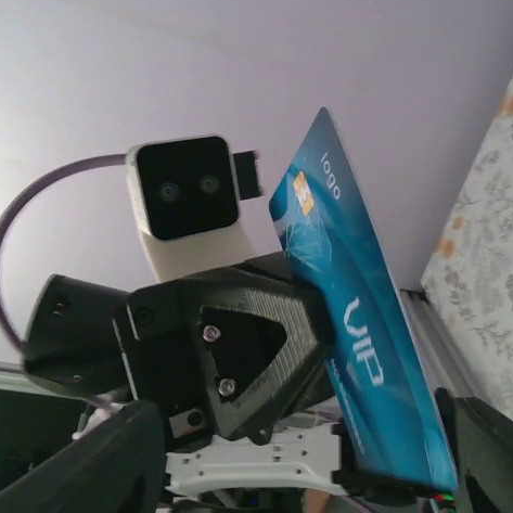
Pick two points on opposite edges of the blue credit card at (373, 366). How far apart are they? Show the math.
Real span: about 8.5 cm
Edge pixels: (298, 152), (415, 482)
Span in pixels = sqrt((415 - 298)^2 + (482 - 152)^2) = 350 px
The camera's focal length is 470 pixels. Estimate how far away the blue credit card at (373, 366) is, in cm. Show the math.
Distance from the camera = focal length * real span / span in pixels = 470 * 8.5 / 350 = 11.4 cm
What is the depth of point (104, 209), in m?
0.645
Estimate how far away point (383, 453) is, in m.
0.114
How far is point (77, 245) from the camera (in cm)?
66.9
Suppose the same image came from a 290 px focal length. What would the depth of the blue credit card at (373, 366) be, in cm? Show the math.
Distance from the camera = focal length * real span / span in pixels = 290 * 8.5 / 350 = 7.0 cm
